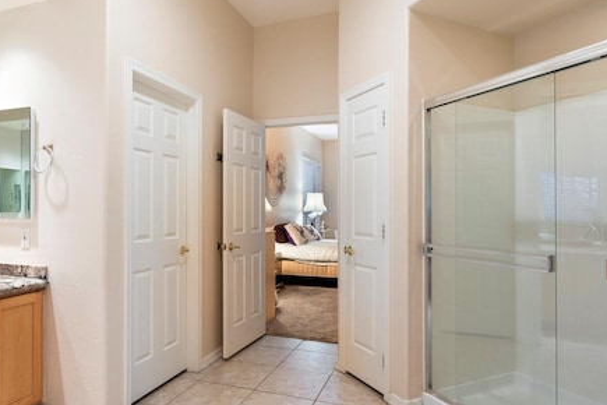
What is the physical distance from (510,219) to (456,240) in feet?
1.05

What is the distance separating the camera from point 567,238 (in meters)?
2.34

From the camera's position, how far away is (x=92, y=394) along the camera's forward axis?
211cm

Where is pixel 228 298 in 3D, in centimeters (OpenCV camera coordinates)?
(-64, 80, 324)

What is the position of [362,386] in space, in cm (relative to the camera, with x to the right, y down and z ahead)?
(41, 133, 284)

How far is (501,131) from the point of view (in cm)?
261

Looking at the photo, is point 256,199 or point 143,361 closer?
point 143,361

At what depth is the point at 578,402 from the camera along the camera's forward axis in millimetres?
2216

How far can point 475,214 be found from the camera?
2.56 metres

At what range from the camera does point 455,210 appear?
8.54ft

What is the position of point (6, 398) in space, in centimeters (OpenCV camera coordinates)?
(-161, 106, 199)

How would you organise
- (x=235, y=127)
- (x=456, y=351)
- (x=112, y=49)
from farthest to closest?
(x=235, y=127) > (x=456, y=351) > (x=112, y=49)

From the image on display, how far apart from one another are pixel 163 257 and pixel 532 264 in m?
2.29

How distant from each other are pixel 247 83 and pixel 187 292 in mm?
2093

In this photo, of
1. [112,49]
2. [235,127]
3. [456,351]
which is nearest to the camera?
[112,49]

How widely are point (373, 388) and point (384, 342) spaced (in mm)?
402

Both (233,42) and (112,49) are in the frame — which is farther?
(233,42)

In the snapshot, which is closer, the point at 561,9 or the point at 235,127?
the point at 561,9

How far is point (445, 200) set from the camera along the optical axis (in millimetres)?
2621

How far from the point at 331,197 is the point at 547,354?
7050 mm

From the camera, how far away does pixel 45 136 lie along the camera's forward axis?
226cm

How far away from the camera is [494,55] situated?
295cm

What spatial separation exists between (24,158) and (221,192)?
1471 millimetres
